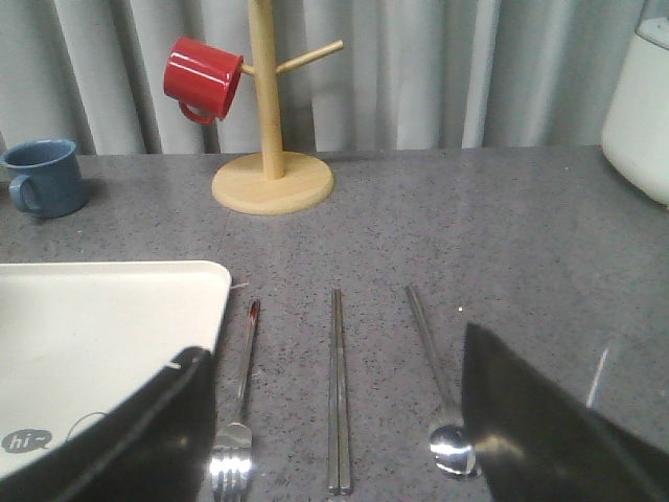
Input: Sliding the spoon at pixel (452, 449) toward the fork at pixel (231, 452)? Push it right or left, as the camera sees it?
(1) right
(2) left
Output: (2)
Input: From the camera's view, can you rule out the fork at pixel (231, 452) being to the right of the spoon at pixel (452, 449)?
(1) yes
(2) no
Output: (1)
